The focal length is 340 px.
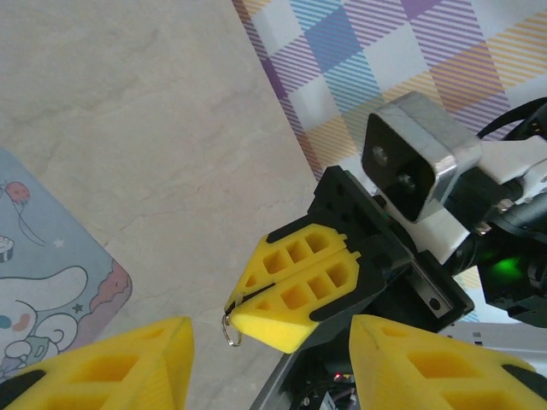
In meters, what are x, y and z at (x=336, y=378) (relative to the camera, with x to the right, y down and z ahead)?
(0.096, 0.244, 0.470)

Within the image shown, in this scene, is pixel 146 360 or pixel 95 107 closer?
pixel 146 360

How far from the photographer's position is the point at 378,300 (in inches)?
7.19

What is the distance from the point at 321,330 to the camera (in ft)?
0.505

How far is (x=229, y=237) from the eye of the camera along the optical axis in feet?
1.423

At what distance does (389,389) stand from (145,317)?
292mm

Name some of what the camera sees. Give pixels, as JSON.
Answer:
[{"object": "small wire ring", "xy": [231, 330]}]

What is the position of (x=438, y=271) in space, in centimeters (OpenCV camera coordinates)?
(8.5, 3.3, 16.7)

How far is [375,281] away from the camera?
0.501 feet

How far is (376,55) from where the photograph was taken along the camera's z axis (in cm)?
61.9

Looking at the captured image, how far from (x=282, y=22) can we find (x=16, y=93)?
0.540m

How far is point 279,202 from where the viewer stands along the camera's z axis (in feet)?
1.799

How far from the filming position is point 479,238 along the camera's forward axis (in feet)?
0.726

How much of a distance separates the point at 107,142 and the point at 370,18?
0.517 metres

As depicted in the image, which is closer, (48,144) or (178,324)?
(178,324)

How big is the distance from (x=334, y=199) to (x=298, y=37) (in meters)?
0.585

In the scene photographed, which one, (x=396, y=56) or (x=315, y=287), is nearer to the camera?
(x=315, y=287)

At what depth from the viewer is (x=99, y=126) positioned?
0.335 m
